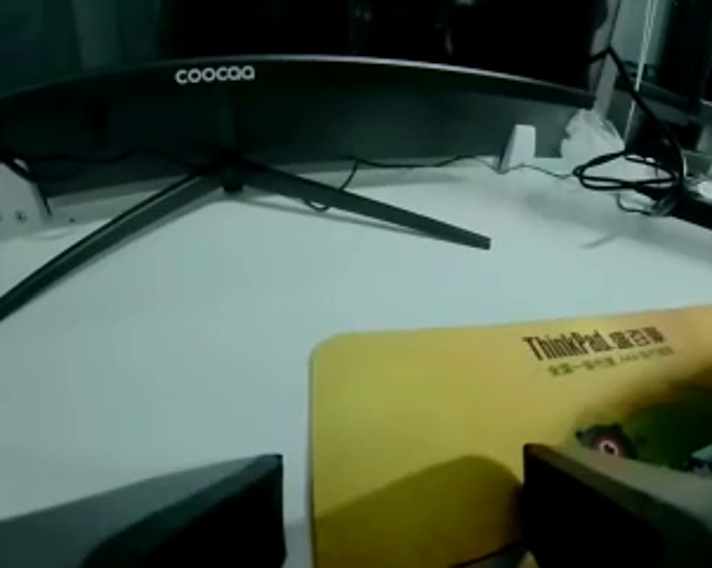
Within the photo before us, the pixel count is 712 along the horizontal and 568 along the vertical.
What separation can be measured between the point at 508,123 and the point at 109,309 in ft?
1.347

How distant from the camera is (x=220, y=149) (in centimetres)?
27.1

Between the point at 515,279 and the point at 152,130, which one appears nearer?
the point at 515,279

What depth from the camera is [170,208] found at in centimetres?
24.2

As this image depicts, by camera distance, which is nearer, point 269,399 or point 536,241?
point 269,399

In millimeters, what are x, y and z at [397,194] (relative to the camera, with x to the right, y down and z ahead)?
(36, -80, 310)

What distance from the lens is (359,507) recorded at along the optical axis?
0.098 meters

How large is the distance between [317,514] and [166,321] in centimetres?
11.8

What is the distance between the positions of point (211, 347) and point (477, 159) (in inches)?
14.03

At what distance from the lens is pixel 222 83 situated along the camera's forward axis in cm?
17.9

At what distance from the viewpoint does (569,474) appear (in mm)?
63

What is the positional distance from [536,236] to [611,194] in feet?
0.675

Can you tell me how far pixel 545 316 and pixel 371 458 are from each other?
12.2 cm

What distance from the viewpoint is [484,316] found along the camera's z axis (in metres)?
0.174

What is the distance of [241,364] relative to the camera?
0.477ft

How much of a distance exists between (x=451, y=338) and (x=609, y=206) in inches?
11.89

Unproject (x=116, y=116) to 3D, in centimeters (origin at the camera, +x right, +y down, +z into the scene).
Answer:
(-18.2, -12.5, 23.1)

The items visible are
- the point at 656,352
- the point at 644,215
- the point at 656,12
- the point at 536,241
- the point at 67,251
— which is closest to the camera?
the point at 656,352

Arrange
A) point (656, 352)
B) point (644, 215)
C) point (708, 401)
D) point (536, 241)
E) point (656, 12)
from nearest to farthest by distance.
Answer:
point (708, 401)
point (656, 352)
point (536, 241)
point (644, 215)
point (656, 12)

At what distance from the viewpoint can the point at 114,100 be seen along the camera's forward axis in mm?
170

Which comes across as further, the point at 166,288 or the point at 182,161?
the point at 182,161

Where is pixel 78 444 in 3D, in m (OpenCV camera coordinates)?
(-0.103, 0.058, 0.108)

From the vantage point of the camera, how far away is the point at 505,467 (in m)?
0.106
